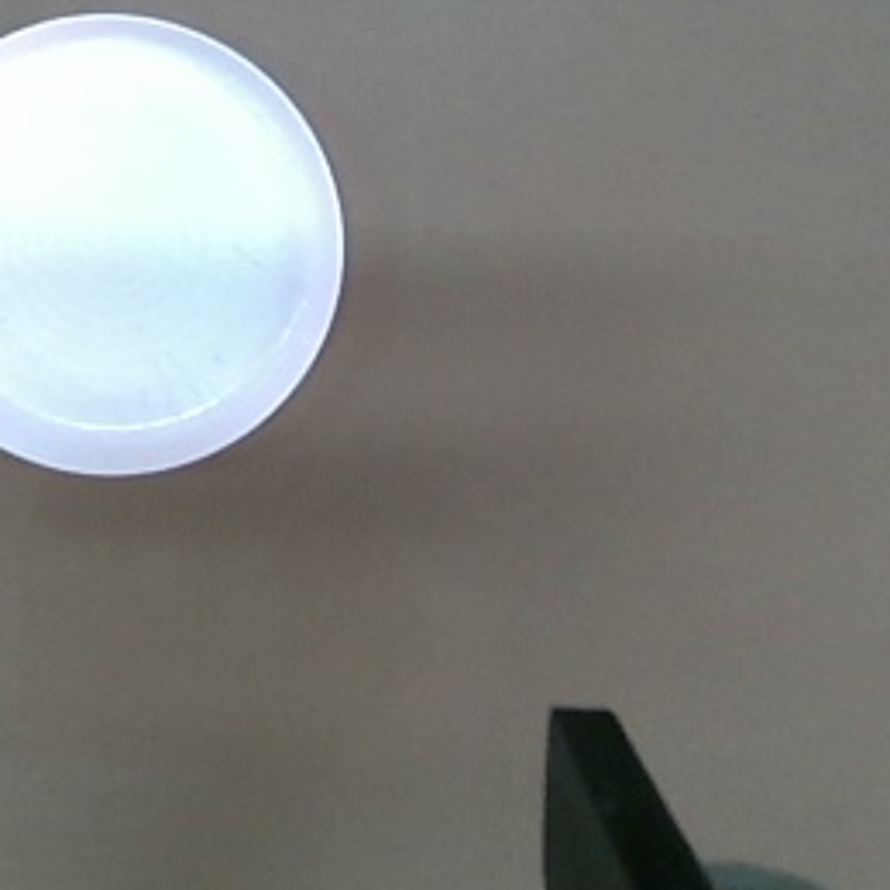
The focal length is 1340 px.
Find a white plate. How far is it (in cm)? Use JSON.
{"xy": [104, 218], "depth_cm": 53.2}
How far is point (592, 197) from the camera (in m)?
0.54
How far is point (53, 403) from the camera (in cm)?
54.4
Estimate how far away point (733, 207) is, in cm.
54.1
